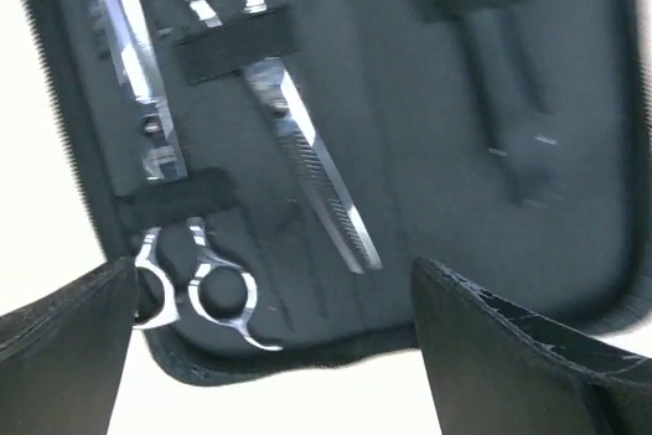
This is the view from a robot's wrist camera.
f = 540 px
Relative to the fingertips, the closer of the case seen at (448,22) and the scissors seen at (269,79) is the scissors.
